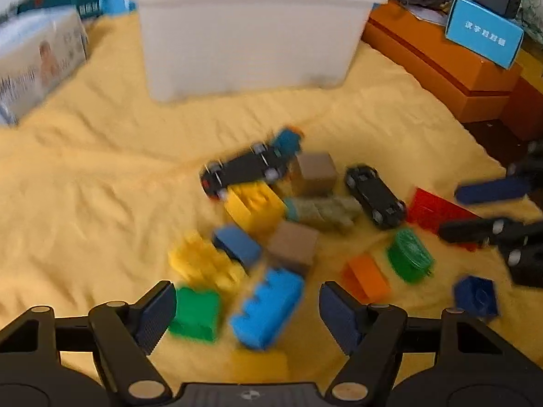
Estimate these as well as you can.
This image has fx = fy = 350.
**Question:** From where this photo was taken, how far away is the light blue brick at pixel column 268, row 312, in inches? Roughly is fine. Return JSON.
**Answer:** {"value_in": 8}

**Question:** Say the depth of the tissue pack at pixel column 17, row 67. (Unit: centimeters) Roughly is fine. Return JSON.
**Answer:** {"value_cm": 28}

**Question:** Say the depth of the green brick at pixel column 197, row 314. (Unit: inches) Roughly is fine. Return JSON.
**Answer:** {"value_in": 7}

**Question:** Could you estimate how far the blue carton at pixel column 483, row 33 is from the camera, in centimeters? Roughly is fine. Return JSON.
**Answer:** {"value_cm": 31}

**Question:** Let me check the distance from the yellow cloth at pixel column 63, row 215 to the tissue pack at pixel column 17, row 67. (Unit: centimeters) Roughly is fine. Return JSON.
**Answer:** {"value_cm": 19}

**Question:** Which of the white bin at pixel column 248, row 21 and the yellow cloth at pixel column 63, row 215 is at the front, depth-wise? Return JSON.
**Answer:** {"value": "yellow cloth"}

